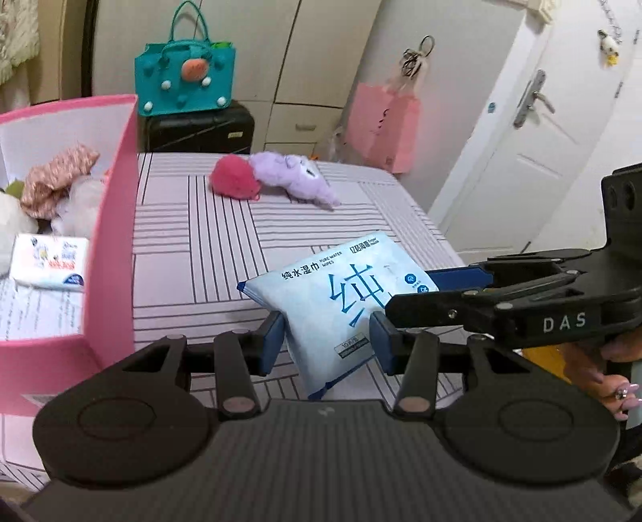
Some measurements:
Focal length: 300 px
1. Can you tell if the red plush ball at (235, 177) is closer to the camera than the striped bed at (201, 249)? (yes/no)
No.
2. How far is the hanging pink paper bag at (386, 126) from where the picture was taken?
Estimated at 95.3 cm.
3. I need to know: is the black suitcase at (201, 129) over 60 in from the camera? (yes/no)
No.
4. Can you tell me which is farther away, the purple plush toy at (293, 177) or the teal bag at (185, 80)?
The teal bag is further away.
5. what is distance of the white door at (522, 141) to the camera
About 82.0 cm.
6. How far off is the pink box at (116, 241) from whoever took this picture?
Its depth is about 16.7 cm.
